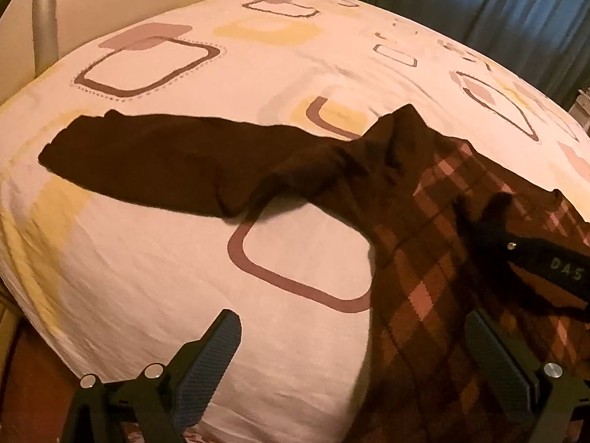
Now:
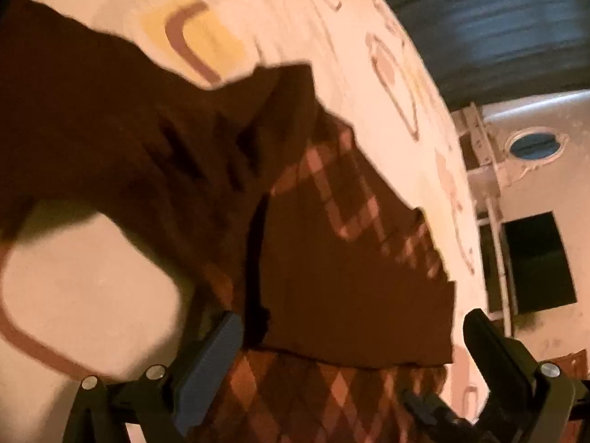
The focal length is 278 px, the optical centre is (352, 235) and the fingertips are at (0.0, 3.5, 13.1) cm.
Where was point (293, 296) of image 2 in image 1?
[453, 247]
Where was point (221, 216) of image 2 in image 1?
[385, 199]
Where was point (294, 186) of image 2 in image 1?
[435, 182]
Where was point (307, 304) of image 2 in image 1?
[467, 254]
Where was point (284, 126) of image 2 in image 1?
[411, 145]
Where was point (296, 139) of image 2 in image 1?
[423, 150]
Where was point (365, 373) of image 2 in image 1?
[533, 316]
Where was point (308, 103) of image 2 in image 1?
[420, 128]
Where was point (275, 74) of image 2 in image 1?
[390, 117]
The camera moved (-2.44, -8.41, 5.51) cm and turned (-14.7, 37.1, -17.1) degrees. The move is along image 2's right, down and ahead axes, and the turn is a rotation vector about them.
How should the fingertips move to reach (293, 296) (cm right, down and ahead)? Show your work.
Same point in image 1: (453, 247)
Lens distortion: small
Without the rotation = (453, 247) rotated by (14.7, -37.1, 17.1) degrees = (271, 175)
Shift in y = 175 − 296 = -121 px
Pixels from centre = 175 − 235 = -60 px
Depth = (focal length × move down − pixels from centre × move ahead) ÷ shift = (278 × (-8.41) − (-60) × 5.51) ÷ (-121) = (-2337.98 − (-330.6)) ÷ (-121) = -2007.38 ÷ (-121) = 16.6 cm
Right of the camera ≈ -3.7 cm
Down from the camera ≈ 3.7 cm
From the fingertips = (right, down, depth) − fingertips = (-3.7, 3.7, 16.6) − (0.0, 3.5, 13.1) = (-3.7, 0.2, 3.5) cm
Between the fingers? no
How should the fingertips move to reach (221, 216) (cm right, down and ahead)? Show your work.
Same point in image 1: (385, 199)
Lens distortion: small
Without the rotation = (385, 199) rotated by (14.7, -37.1, 17.1) degrees = (212, 93)
Shift in y = 93 − 216 = -123 px
Pixels from centre = 93 − 235 = -142 px
Depth = (focal length × move down − pixels from centre × move ahead) ÷ shift = (278 × (-8.41) − (-142) × 5.51) ÷ (-123) = (-2337.98 − (-782.42)) ÷ (-123) = -1555.56 ÷ (-123) = 12.6 cm
Right of the camera ≈ -6.4 cm
Down from the camera ≈ -1.0 cm
From the fingertips = (right, down, depth) − fingertips = (-6.4, -1.0, 12.6) − (0.0, 3.5, 13.1) = (-6.4, -4.5, -0.5) cm
Between the fingers? no
